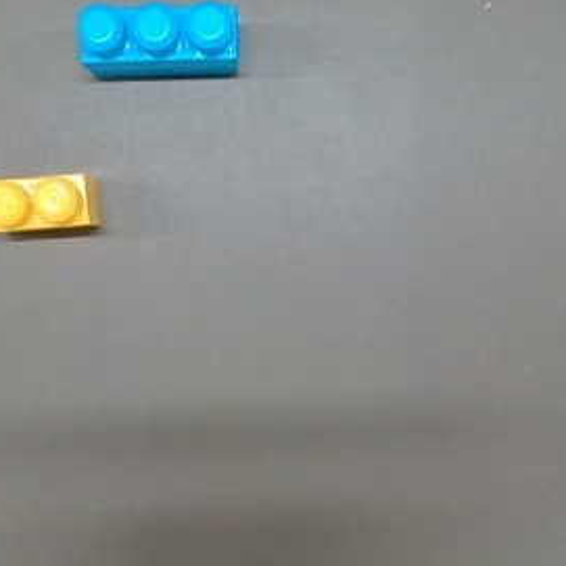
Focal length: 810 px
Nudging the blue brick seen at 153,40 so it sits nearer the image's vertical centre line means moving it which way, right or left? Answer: Right.
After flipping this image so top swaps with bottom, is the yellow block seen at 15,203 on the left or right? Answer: Left.
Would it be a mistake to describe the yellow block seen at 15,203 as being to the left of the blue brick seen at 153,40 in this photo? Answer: No.
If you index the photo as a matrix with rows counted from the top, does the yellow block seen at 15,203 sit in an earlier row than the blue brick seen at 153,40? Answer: No.
